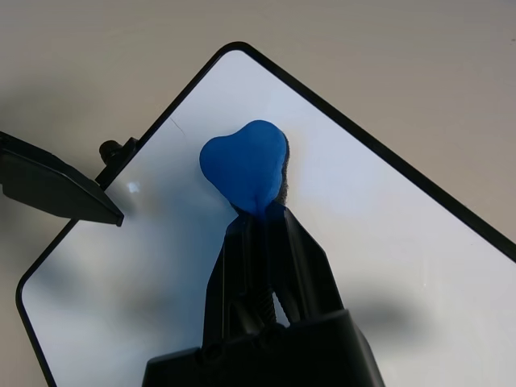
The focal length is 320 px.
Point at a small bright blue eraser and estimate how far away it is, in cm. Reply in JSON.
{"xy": [244, 164], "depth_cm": 14.0}
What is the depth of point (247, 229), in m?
0.112
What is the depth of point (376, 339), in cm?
16.6
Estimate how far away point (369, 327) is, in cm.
16.8
